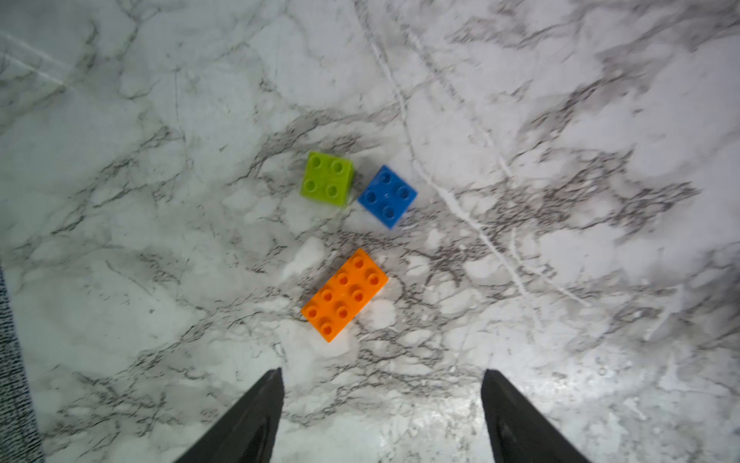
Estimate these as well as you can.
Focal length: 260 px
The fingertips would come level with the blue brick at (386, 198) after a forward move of 11.2 cm.
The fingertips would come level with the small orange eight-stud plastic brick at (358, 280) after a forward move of 9.3 cm.
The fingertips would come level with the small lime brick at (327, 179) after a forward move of 11.9 cm.
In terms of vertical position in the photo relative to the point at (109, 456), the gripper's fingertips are further up.
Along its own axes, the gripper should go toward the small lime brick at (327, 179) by 3.6 cm left and 3.9 cm up.
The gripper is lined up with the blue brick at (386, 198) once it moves 0.6 cm right and 2.8 cm up.
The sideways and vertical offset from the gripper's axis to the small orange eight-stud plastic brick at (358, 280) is 1.4 cm left and 2.5 cm down.
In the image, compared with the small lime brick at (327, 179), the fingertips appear lower.
